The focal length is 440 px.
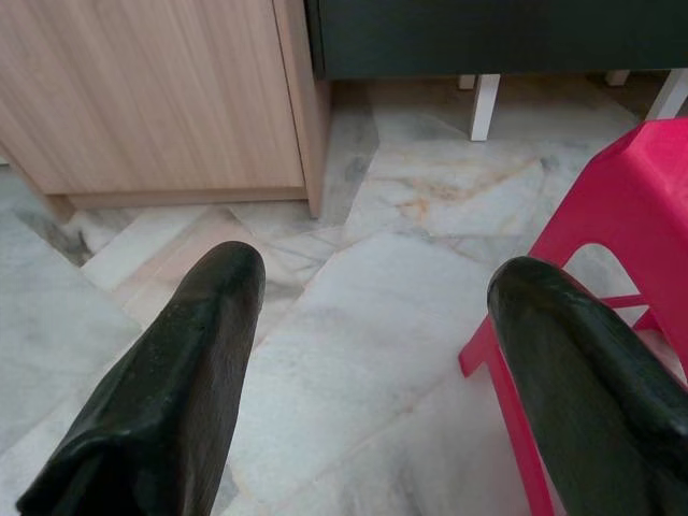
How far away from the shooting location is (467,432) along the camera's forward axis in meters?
0.629

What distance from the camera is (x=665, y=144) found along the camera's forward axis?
0.322m

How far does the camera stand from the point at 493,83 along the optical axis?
3.055 feet

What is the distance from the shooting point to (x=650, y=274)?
293mm

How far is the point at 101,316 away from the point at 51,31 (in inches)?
18.48

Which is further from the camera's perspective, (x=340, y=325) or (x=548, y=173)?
(x=548, y=173)

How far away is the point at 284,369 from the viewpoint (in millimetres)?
710

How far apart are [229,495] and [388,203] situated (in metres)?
0.616

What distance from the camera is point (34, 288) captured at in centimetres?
85.0

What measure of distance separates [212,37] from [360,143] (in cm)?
51.1

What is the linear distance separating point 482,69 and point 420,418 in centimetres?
64.4

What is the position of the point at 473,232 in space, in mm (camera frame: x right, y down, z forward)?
(252, -54, 873)

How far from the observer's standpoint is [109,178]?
2.795 feet

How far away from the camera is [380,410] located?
25.91 inches

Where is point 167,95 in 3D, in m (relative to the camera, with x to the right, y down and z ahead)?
(-0.294, -0.268, 0.703)

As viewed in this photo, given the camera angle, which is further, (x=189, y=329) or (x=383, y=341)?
(x=383, y=341)

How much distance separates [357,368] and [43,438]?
19.35 inches

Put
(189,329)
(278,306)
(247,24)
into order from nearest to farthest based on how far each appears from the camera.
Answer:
(189,329) < (247,24) < (278,306)

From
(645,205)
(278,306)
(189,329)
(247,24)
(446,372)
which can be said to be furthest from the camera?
(278,306)

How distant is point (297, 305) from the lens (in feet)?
2.578

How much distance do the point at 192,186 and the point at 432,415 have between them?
61.1 centimetres

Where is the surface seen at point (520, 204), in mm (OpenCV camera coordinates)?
(364, -116, 916)

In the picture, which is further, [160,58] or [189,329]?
[160,58]
